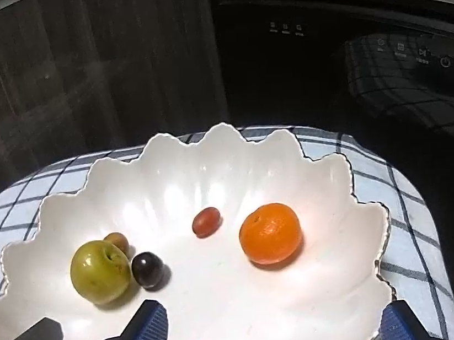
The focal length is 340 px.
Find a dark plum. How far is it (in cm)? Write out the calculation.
Pixel: (147, 270)
Opposite edges: (134, 256), (160, 282)
Size in pixels = √((160 − 134)² + (282 − 256)²) = 37 px
Real size ≈ 2.8 cm
Distance from the camera = focal length × real size ÷ size in pixels = 340 × 2.8 ÷ 37 = 25.7 cm
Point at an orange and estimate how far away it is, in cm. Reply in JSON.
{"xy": [271, 239], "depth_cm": 23.6}
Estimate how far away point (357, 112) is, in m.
0.442
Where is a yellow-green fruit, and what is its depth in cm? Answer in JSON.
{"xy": [100, 271], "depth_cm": 21.9}
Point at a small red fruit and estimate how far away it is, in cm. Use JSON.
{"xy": [206, 222], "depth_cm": 28.4}
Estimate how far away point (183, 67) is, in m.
0.624
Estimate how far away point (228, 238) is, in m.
0.282
